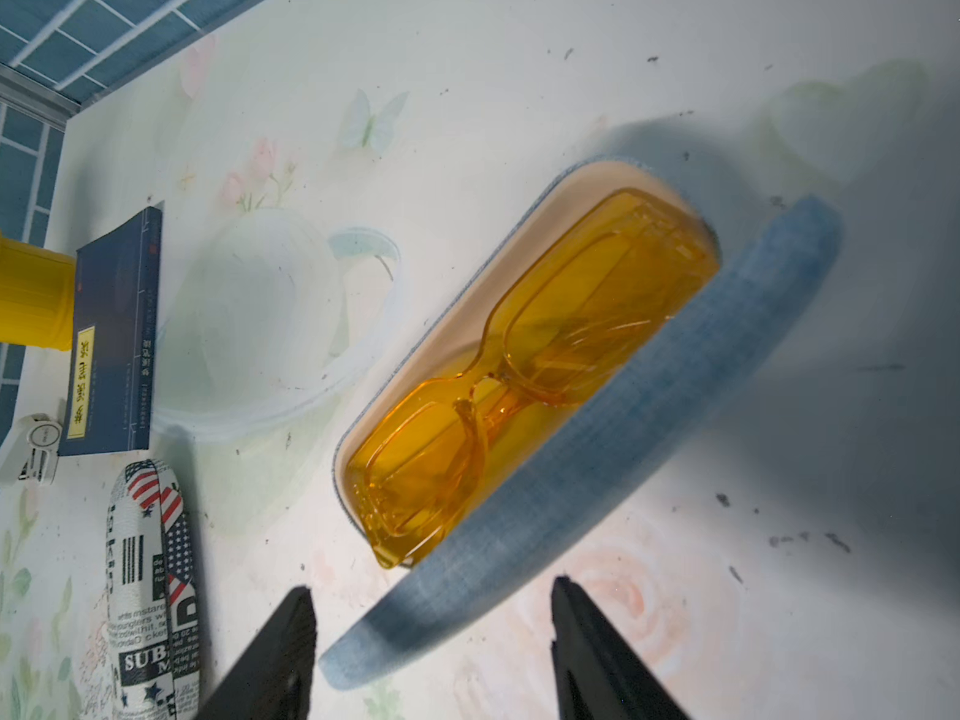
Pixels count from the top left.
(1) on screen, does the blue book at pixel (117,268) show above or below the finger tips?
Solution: above
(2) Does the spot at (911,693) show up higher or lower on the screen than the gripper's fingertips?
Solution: lower
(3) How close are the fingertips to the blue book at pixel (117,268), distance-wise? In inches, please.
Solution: 16.0 in
